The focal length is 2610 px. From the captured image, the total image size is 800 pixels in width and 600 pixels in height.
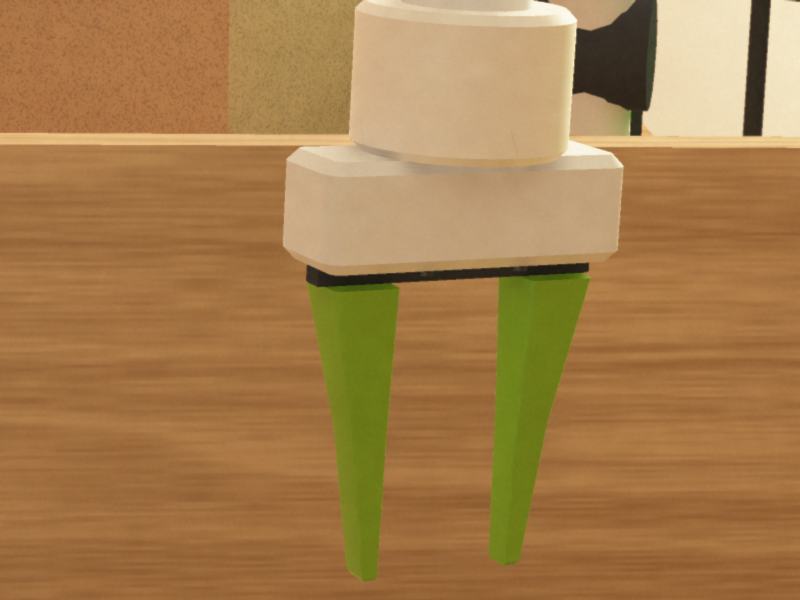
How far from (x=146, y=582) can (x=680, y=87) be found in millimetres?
4181

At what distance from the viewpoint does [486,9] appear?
803 millimetres

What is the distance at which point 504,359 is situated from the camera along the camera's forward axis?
0.860 meters

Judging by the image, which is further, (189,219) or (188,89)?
(188,89)

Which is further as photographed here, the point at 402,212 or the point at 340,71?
the point at 340,71

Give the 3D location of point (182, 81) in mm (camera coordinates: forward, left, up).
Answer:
(1296, 108, 108)

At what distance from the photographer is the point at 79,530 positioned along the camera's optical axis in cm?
102.9

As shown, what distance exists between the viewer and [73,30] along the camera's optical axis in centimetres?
132.7

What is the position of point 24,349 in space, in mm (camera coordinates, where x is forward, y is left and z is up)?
(1006, 145, -19)

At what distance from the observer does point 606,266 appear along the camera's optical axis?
1.021 metres

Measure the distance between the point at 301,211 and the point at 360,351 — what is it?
48 mm

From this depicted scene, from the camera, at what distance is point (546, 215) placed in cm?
83.0

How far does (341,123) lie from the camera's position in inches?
54.03

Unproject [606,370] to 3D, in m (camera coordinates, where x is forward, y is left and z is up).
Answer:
(1.033, -0.082, -0.028)

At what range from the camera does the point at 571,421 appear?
1.038 meters

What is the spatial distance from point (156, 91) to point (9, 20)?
9.9 centimetres

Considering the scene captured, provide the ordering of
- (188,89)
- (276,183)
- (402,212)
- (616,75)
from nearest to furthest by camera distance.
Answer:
(402,212), (276,183), (616,75), (188,89)

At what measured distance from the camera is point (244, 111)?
129.6cm

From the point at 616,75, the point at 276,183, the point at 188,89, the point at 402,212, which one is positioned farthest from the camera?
the point at 188,89

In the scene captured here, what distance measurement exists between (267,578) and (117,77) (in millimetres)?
366

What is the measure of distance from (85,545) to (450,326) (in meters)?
0.168

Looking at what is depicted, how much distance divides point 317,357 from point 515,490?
177 mm
